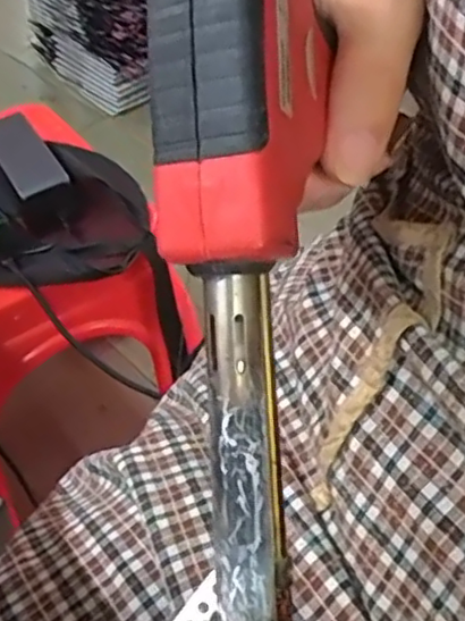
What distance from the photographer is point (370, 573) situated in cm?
25.0

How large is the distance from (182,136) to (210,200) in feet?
0.051

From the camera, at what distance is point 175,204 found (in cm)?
15.3

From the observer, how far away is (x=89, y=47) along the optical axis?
1540 mm

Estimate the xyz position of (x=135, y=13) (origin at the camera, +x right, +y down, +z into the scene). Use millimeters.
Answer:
(-198, -607, 1407)

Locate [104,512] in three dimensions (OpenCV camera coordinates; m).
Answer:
(-0.056, 0.088, 0.313)

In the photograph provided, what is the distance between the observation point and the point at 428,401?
240 millimetres

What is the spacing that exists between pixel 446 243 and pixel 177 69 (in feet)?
0.413

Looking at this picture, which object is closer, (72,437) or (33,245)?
(33,245)

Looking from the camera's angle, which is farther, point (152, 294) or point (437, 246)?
point (152, 294)

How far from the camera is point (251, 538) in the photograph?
15.7 centimetres

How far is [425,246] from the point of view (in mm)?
249

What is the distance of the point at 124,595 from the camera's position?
0.913ft

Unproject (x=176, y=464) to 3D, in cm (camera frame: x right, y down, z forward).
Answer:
(-2.5, 6.7, 31.2)

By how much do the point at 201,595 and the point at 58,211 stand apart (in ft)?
1.599

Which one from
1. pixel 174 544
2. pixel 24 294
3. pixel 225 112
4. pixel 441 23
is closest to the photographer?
pixel 225 112

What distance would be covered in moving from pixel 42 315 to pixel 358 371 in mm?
426

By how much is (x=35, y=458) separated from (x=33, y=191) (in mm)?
531

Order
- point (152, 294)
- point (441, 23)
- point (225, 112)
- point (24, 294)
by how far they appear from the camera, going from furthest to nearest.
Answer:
1. point (152, 294)
2. point (24, 294)
3. point (441, 23)
4. point (225, 112)

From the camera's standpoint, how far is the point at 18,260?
1.946 feet

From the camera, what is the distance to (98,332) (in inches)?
26.69

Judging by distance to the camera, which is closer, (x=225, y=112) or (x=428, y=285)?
(x=225, y=112)

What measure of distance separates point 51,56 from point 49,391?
3.295 ft
